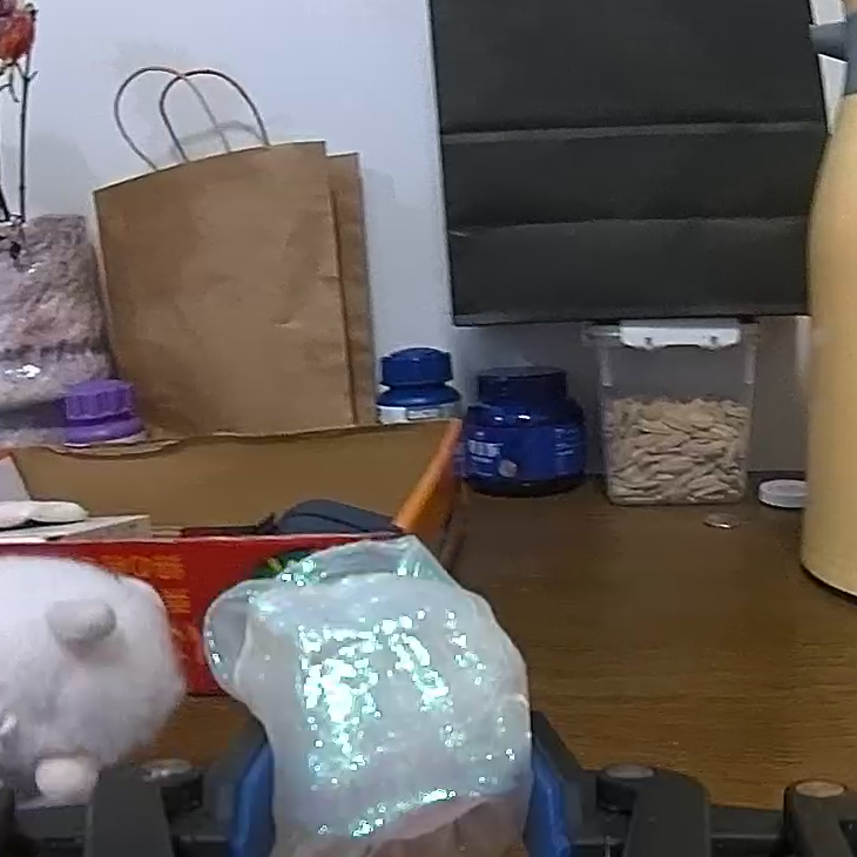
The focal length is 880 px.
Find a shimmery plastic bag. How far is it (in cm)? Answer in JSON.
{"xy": [380, 676], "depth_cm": 12.2}
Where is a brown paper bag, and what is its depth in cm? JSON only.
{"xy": [223, 252], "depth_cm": 60.8}
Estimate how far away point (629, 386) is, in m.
0.552
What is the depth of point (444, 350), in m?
0.674
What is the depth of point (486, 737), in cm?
11.8
